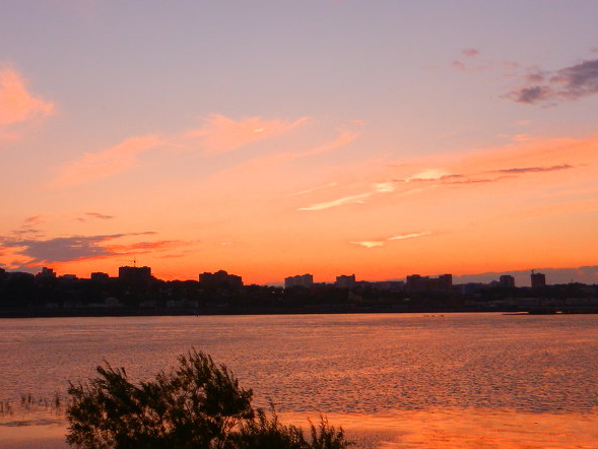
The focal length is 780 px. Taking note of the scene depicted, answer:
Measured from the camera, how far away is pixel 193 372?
947 inches

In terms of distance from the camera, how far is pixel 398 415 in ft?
220

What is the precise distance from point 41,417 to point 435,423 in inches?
1257

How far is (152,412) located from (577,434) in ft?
138

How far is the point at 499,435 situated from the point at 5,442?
33.9 m

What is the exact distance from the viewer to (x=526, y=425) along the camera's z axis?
61573mm

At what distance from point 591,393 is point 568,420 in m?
19.1

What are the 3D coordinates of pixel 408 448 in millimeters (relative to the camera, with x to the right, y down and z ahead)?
(6734, 14031, 50934)

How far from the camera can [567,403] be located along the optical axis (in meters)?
73.9

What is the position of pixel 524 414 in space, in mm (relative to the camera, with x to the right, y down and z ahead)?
(18241, 15537, 67198)

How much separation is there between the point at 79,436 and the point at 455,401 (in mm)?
57257

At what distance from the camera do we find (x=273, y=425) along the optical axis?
74.8 ft

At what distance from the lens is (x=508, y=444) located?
52.6 metres

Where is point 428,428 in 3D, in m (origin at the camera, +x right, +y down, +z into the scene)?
(9.45, 15.05, 60.16)

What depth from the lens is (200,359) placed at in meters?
24.2

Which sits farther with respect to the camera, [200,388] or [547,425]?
[547,425]

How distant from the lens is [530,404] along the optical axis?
7380 cm

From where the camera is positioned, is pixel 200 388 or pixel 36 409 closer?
pixel 200 388

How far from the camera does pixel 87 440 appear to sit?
2388cm

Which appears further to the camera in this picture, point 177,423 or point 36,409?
point 36,409

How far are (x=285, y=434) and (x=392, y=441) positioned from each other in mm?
33681
